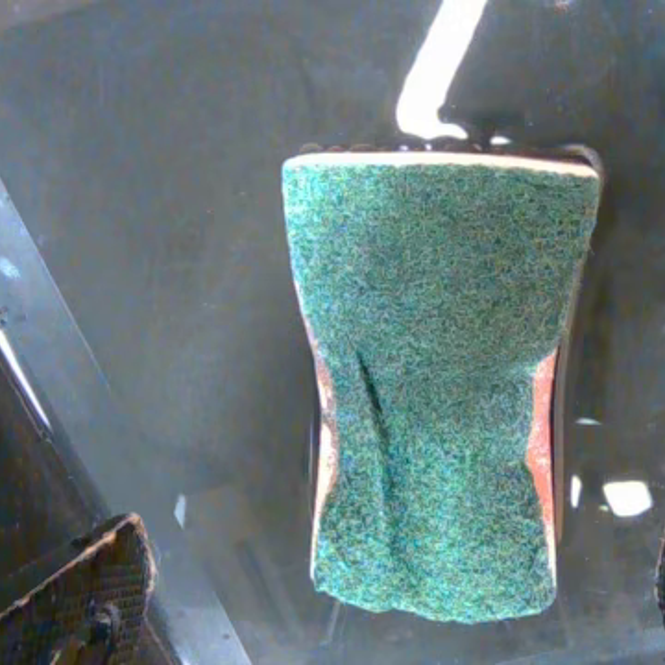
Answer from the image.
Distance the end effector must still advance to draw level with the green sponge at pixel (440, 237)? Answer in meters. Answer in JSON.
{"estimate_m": 0.029}
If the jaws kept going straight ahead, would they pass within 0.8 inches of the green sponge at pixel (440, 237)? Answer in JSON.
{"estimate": false}
